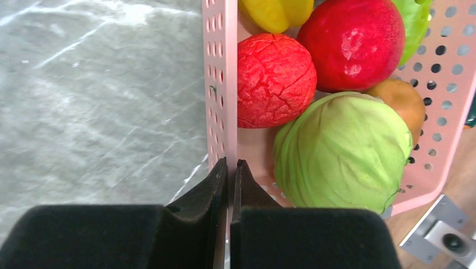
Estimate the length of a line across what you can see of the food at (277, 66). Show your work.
True size ≈ 6.0 cm
Endpoints: (277, 35), (277, 125)
Size in pixels = 125 - 35 = 90 px
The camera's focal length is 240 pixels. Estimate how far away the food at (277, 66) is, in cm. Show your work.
Distance = focal length · true size / size in pixels = 240 · 6.0 / 90 = 16.0 cm
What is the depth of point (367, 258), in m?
0.029
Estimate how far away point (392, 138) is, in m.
0.141
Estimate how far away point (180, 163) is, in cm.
22.2
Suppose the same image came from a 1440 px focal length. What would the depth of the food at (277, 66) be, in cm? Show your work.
Distance = focal length · true size / size in pixels = 1440 · 6.0 / 90 = 96.0 cm
